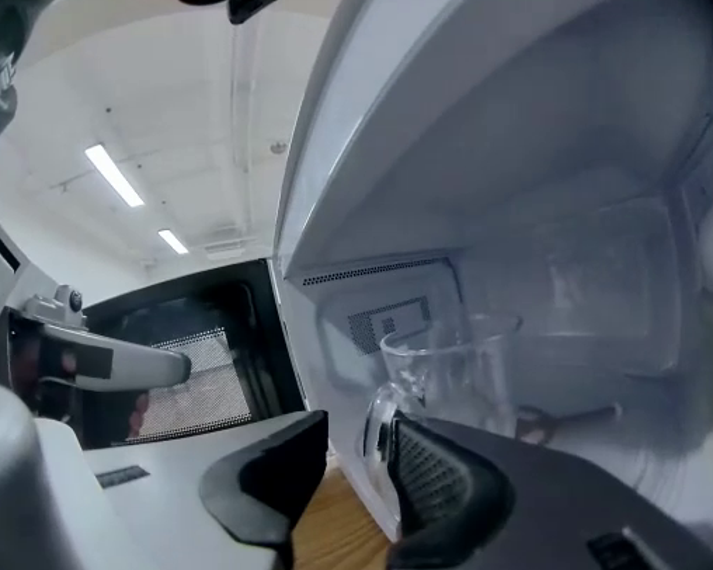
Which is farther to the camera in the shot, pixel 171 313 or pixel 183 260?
pixel 183 260

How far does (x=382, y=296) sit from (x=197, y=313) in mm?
212

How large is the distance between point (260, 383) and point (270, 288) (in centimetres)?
10.8

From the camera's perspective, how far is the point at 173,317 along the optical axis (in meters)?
0.185

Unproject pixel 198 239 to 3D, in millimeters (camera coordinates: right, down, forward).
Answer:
(-4209, -1304, 4951)

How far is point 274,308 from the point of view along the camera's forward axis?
8.63 inches

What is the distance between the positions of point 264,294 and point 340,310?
0.279ft

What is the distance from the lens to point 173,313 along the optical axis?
185 mm

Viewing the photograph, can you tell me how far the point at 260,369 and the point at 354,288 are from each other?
0.141 metres

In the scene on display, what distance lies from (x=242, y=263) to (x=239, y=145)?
3.796m

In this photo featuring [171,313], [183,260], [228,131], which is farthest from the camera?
[183,260]

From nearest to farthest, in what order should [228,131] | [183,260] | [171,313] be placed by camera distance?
[171,313] < [228,131] < [183,260]

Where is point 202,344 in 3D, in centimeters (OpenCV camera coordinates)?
(-16.9, 6.2, 19.7)

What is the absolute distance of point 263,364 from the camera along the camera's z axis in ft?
0.700

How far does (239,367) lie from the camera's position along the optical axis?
0.208 m

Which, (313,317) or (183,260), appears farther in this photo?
(183,260)

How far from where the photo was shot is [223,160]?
9.794 feet

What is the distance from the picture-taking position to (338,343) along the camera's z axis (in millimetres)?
233

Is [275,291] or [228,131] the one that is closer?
[275,291]

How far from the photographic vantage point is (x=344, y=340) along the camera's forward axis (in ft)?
0.774

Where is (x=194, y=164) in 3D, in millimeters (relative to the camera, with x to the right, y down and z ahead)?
(-2595, -2002, 2770)

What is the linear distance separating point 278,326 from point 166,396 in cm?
16.7

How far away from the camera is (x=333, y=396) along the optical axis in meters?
0.220
